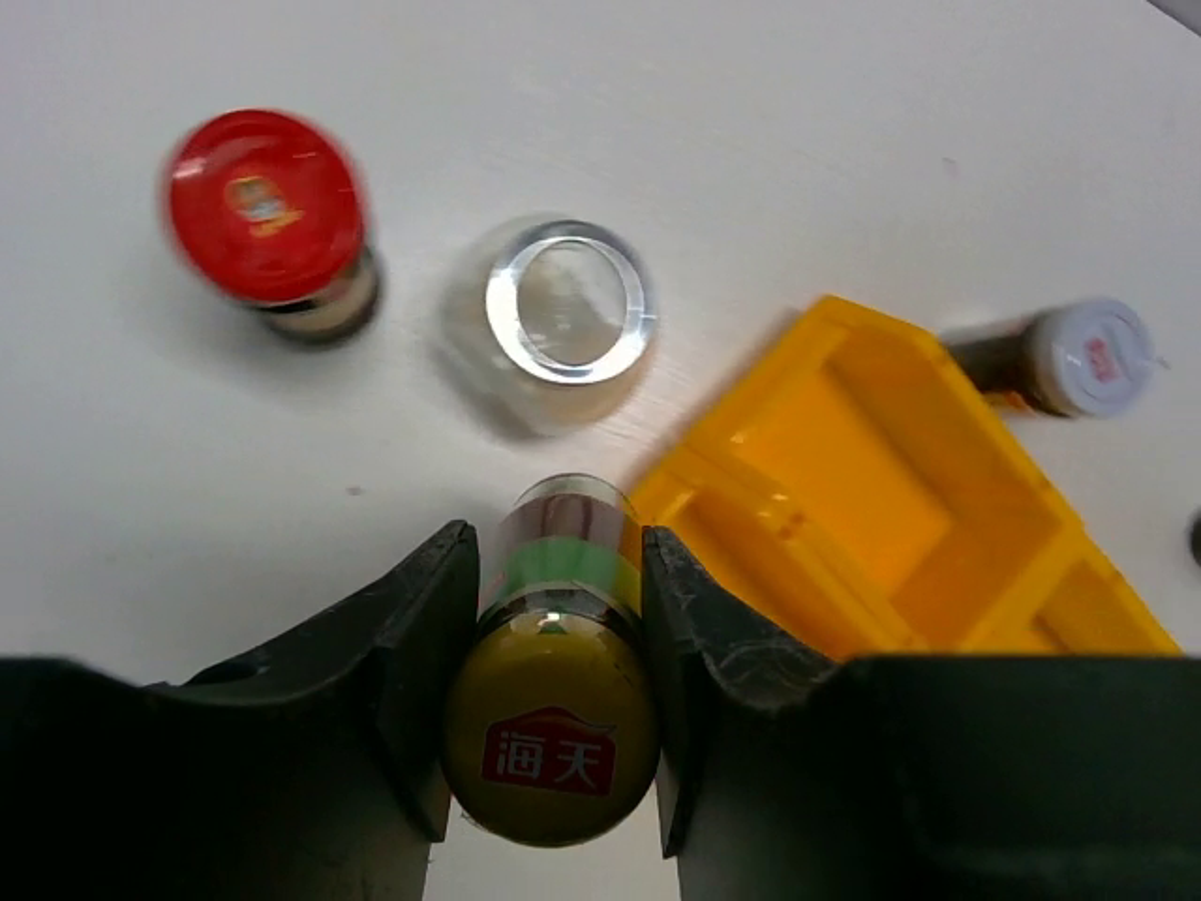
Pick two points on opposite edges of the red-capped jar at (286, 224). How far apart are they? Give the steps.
Real span ≈ 6.0 cm
Edges: (182, 251), (363, 206)
Span in pixels = sqrt((363 - 182)^2 + (251 - 206)^2) = 187 px
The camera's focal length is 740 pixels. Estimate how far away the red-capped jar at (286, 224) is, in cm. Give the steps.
Depth = focal length * real span / span in pixels = 740 * 6.0 / 187 = 23.7 cm
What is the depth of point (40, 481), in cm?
34.9
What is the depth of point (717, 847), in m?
0.07
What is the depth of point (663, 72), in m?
0.41
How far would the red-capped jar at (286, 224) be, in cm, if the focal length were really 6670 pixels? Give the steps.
Depth = focal length * real span / span in pixels = 6670 * 6.0 / 187 = 214.0 cm
